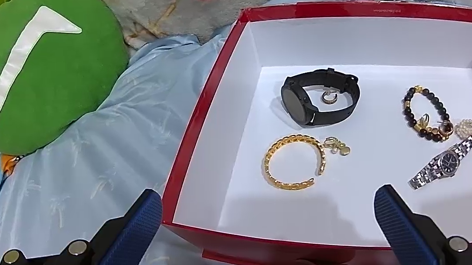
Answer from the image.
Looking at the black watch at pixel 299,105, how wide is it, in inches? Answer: A gripper closing on the black watch at pixel 299,105 needs an opening of about 3 inches.
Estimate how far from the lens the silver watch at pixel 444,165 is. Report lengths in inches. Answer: The distance from the camera to the silver watch at pixel 444,165 is 8 inches.
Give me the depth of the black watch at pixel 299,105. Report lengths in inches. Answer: The distance between the lens and the black watch at pixel 299,105 is 10 inches.
